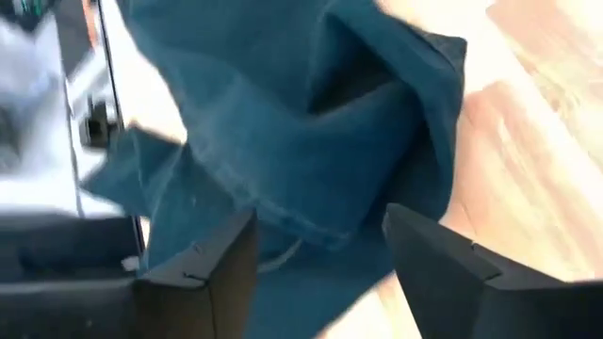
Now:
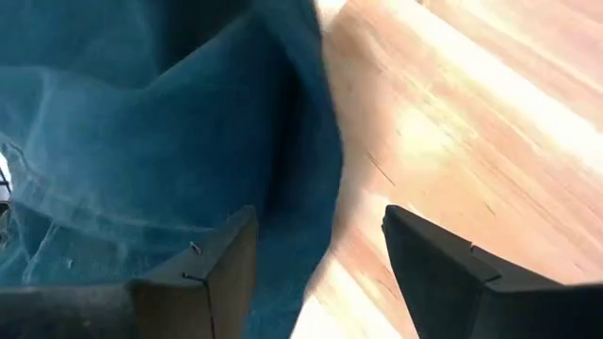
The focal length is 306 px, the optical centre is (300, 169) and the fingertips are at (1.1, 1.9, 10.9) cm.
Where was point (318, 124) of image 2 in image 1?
[436, 176]
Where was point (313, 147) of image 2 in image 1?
[423, 185]
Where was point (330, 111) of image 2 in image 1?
[450, 172]
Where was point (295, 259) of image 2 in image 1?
[375, 262]
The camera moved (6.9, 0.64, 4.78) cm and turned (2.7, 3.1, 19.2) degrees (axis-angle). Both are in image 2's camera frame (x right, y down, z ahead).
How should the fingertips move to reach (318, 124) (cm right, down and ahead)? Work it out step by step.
Match in image 1: (436, 176)
Lens distortion: small
Without the rotation = (436, 176) rotated by (-2.7, -3.1, -19.2) degrees = (414, 148)
Parallax in x = 414 − 318 = 96 px
Pixels from centre = 414 − 300 = 114 px
Depth = (focal length × move right − pixels from centre × move ahead) / parallax = (306 × 6.9 − 114 × 4.78) / 96 = (2111.4 − 544.92) / 96 = 1566.48 / 96 = 16.3 cm
Right of the camera = (x − centre x) × depth / focal length = (318 − 300) × 16.3 / 306 = 1.0 cm
Down from the camera = (y − centre y) × depth / focal length = (124 − 169) × 16.3 / 306 = -2.4 cm
Offset = (right, down, depth) − fingertips = (1.0, -2.4, 16.3) − (1.1, 1.9, 10.9) = (-0.1, -4.3, 5.4) cm
Between the fingers? no
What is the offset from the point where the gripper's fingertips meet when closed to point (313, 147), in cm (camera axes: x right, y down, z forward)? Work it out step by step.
Match in image 1: (423, 185)
Lens distortion: small
Without the rotation = (423, 185) rotated by (-2.7, -3.1, -19.2) degrees = (405, 161)
Parallax in x = 405 − 313 = 92 px
Pixels from centre = 405 − 300 = 105 px
Depth = (focal length × move right − pixels from centre × move ahead) / parallax = (306 × 6.9 − 105 × 4.78) / 92 = (2111.4 − 501.9) / 92 = 1609.5 / 92 = 17.5 cm
Right of the camera = (x − centre x) × depth / focal length = (313 − 300) × 17.5 / 306 = 0.7 cm
Down from the camera = (y − centre y) × depth / focal length = (147 − 169) × 17.5 / 306 = -1.3 cm
Offset = (right, down, depth) − fingertips = (0.7, -1.3, 17.5) − (1.1, 1.9, 10.9) = (-0.4, -3.2, 6.6) cm
Between the fingers? no
